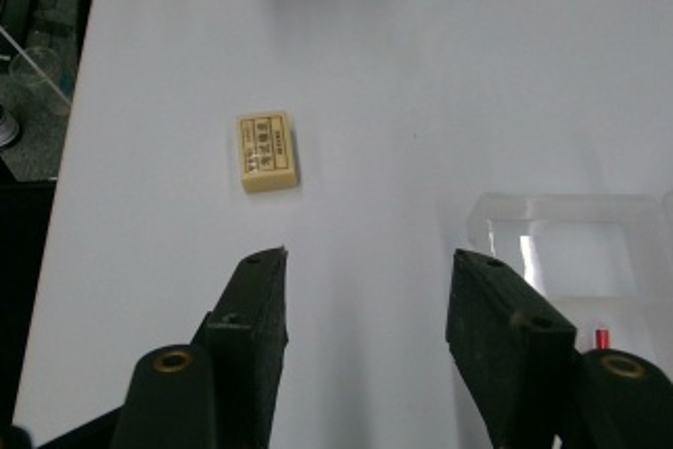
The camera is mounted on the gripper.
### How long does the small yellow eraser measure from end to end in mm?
35 millimeters.

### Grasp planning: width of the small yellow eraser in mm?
22 millimeters.

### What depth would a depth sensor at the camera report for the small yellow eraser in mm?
197 millimeters.

